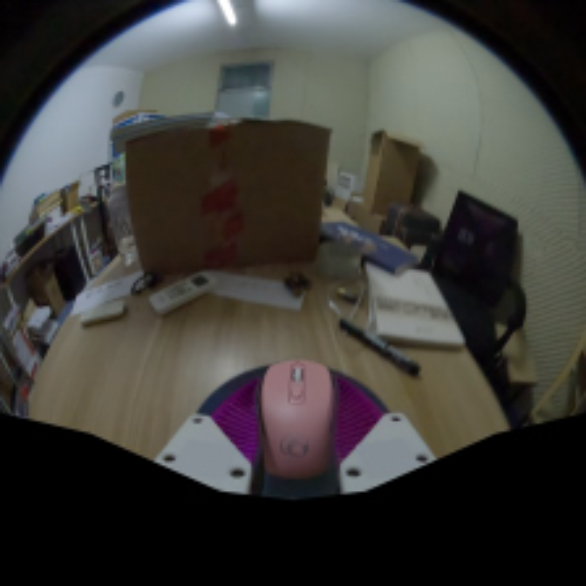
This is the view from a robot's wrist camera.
**Is the black chair at (480, 262) less than 50 cm out from the lens? Yes or no?**
no

**The wooden table at (184, 367) nearer to the lens than the open notebook at (414, 312)? Yes or no?**
yes

**Could you tell me how far apart the black chair at (480, 262) and the spot at pixel (153, 312) really are?**
about 144.5 cm

**Looking at this photo, what's the depth of the large cardboard box at (228, 192)?**
about 39.8 cm

**Determine whether the spot at pixel (200, 252) or the spot at pixel (234, 432) is closer to the camera.**
the spot at pixel (234, 432)

**From the camera, how far is the white keyboard at (223, 286)?**
about 43.9 cm

**How much is the distance from the white keyboard at (223, 286) to the open notebook at (414, 312)?**
about 36.8 cm

**How much depth separates the spot at pixel (330, 275) from the spot at pixel (417, 226)?**
about 106.5 cm

